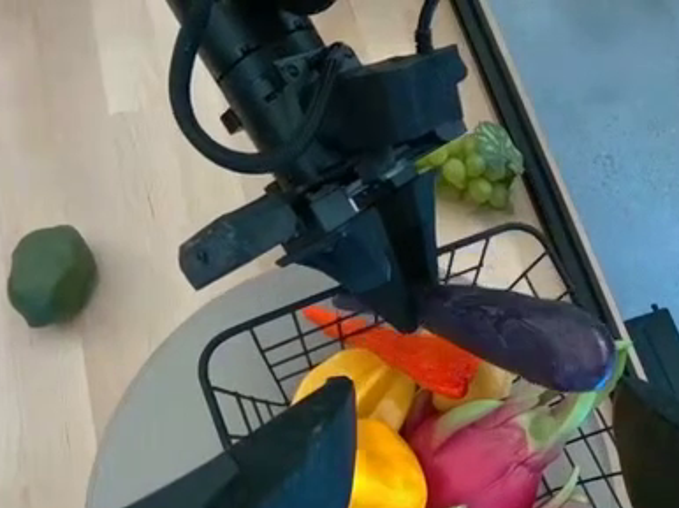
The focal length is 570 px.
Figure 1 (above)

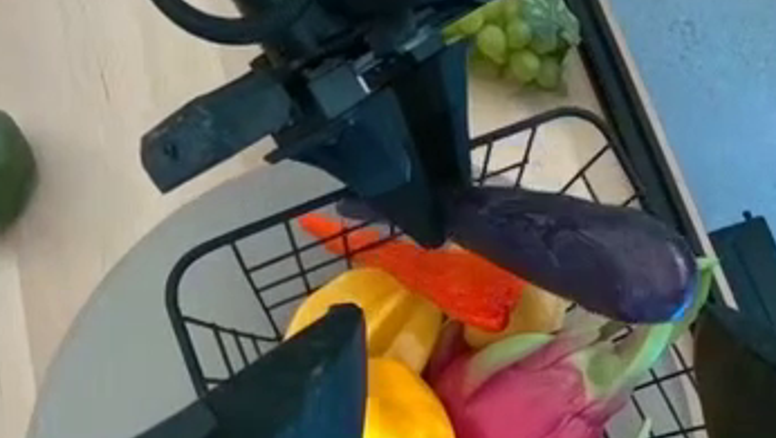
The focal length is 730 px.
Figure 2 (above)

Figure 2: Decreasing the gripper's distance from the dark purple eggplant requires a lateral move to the right.
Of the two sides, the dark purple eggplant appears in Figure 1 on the right.
